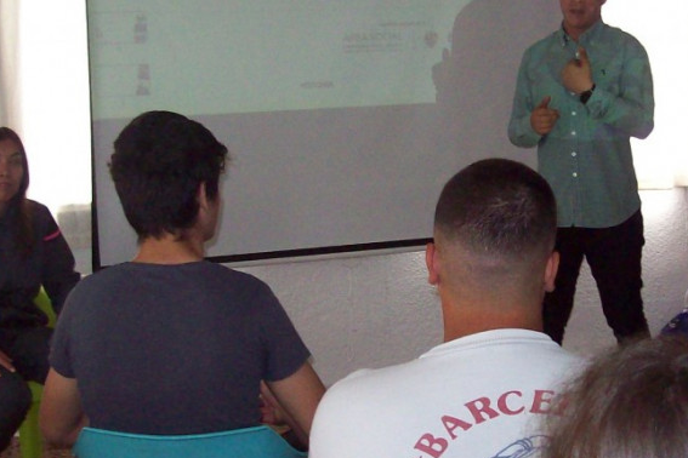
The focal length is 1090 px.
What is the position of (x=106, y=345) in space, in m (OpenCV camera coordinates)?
(-0.41, 0.20, 1.87)

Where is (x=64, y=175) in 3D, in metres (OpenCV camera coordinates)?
(-0.99, -0.19, 3.85)

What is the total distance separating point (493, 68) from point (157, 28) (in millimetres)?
1296

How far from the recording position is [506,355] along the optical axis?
1.39 meters

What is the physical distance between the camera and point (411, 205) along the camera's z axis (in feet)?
13.6

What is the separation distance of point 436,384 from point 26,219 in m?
2.18

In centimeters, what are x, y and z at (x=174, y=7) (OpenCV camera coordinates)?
(-59, -77, 377)

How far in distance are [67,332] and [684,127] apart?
11.2 feet

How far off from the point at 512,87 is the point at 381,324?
3.47 feet

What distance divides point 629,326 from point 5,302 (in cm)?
201

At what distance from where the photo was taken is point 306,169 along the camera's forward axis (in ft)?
13.2

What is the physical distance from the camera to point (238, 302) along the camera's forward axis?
6.17ft

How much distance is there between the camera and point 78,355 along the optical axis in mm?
1898

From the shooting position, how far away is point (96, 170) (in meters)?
3.70

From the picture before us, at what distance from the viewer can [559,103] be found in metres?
3.64

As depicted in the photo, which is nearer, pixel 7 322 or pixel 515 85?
pixel 7 322

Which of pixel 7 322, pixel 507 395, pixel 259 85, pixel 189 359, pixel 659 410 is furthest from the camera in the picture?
pixel 259 85

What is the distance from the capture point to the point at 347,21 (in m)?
3.99

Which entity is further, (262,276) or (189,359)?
(262,276)

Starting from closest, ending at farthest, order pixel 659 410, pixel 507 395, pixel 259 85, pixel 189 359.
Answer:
pixel 659 410 < pixel 507 395 < pixel 189 359 < pixel 259 85

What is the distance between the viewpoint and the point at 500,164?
1746 millimetres

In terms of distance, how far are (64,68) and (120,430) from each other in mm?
2206

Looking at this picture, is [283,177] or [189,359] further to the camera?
[283,177]
